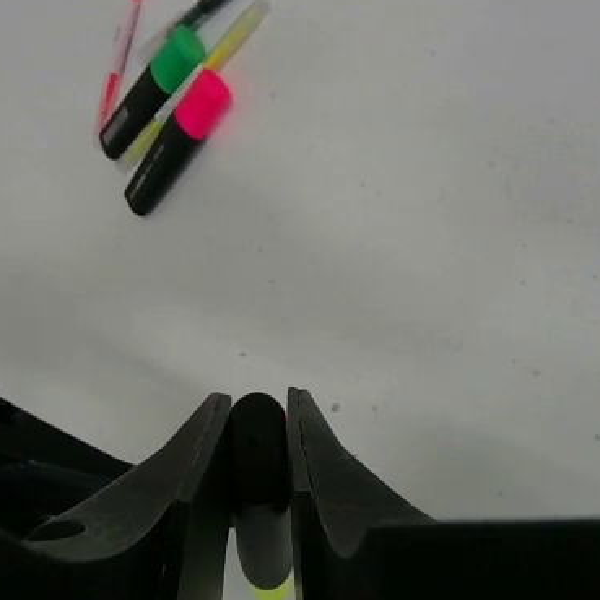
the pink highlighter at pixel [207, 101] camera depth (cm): 36.6
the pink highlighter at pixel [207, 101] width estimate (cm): 2.5
